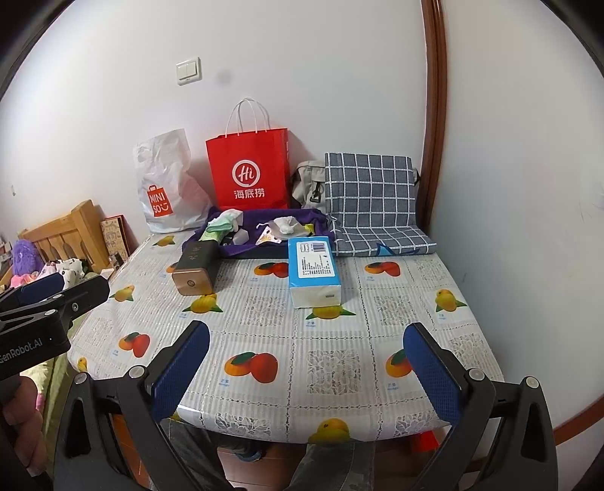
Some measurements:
Is the blue box at column 315, row 285 more than 0.04 metres in width? Answer yes or no.
Answer:
yes
On the screen, to get to the blue box at column 315, row 285, which vertical direction does the checked grey cushion at column 370, row 193 need to take?
Answer:
down
In comparison to the blue box at column 315, row 285, how is the checked grey cushion at column 370, row 193 placed relative to the camera: closer or farther?
Answer:
farther
